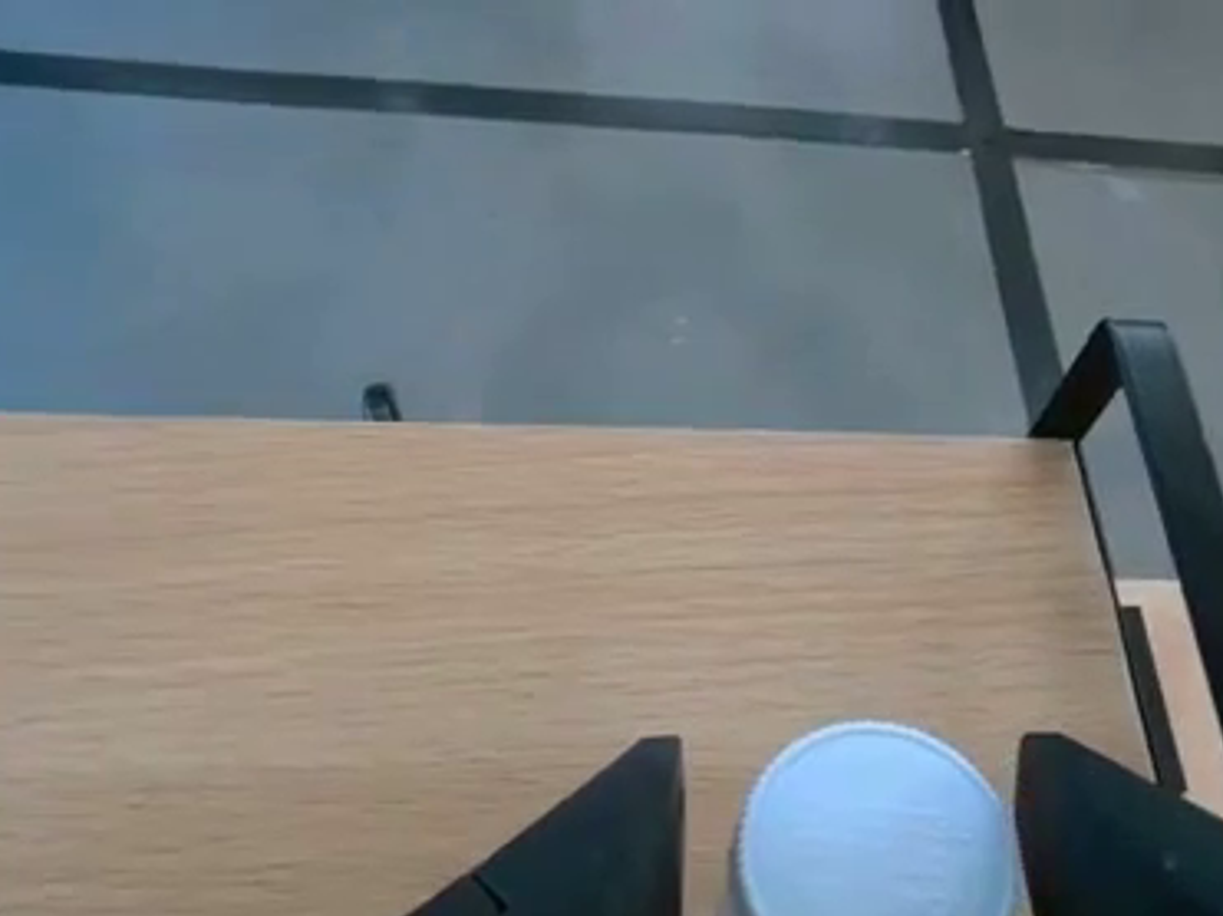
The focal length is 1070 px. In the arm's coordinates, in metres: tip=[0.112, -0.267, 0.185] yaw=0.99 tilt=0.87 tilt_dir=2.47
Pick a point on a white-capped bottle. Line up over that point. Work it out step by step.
White-capped bottle: at (875, 864)
Spot straight below the gripper: (871, 775)
Error right in the picture ~ -0.003 m
Error up in the picture ~ -0.013 m
Picture right, in the arm's axes = (cos(yaw), sin(yaw)) = (cos(0.99), sin(0.99)) = (0.549, 0.836)
Picture up, in the arm's axes = (-sin(yaw), cos(yaw)) = (-0.836, 0.549)
Move = error right * picture right + error up * picture up = -0.003 * (0.549, 0.836) + (-0.013) * (-0.836, 0.549) = (0.009, -0.010) m
Target = tip + move = (0.112, -0.267) + (0.009, -0.010) = (0.121, -0.277) m
Length of the move = sqrt(0.009**2 + (-0.010)**2) = 0.013 m
Already lined up (within 0.02 m)? 0.013 < 0.02, so yes
